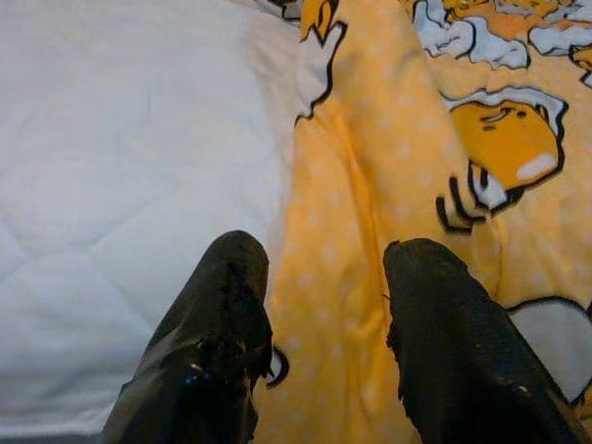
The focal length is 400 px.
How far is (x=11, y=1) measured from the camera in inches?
22.98

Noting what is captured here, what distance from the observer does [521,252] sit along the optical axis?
293 mm

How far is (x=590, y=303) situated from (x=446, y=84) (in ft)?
0.85

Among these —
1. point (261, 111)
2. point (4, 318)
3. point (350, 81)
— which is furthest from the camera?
point (261, 111)

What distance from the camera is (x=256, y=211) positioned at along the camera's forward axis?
0.32 m

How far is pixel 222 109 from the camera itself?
0.41m

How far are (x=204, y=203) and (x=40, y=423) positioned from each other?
0.20 m

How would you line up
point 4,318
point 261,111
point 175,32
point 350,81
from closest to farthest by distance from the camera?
point 4,318 → point 350,81 → point 261,111 → point 175,32

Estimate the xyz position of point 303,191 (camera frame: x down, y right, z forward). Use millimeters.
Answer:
(-24, 6, 310)

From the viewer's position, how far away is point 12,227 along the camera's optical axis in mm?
292

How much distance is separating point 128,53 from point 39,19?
7.05 inches

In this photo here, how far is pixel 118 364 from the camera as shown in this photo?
11.25 inches

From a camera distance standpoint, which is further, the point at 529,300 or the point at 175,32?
the point at 175,32

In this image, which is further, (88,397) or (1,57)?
(1,57)

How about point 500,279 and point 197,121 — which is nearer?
point 500,279

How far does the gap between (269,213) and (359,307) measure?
0.330ft

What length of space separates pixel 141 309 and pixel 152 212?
7.4 centimetres

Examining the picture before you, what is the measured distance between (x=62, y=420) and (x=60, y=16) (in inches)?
21.12

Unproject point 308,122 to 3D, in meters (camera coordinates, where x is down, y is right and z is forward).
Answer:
(-0.088, 0.011, 0.350)

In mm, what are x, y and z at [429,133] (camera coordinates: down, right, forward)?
(-65, 99, 292)

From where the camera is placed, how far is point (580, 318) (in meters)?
0.28

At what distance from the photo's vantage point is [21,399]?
0.919ft

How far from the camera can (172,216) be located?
30.9cm
